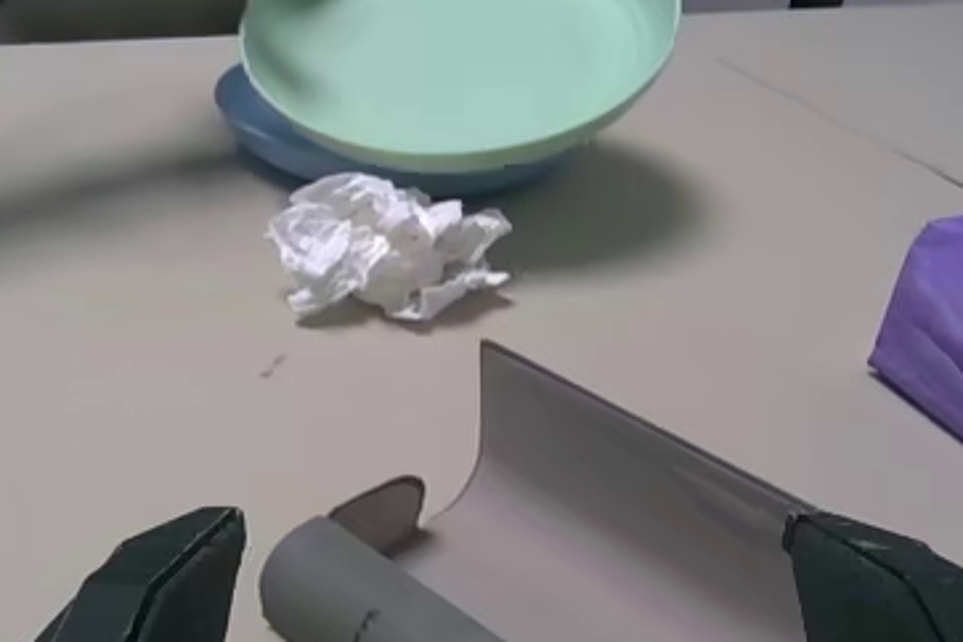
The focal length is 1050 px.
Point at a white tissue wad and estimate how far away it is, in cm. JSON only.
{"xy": [362, 237], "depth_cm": 38.8}
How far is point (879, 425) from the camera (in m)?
0.36
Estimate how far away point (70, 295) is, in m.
0.39
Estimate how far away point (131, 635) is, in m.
0.10
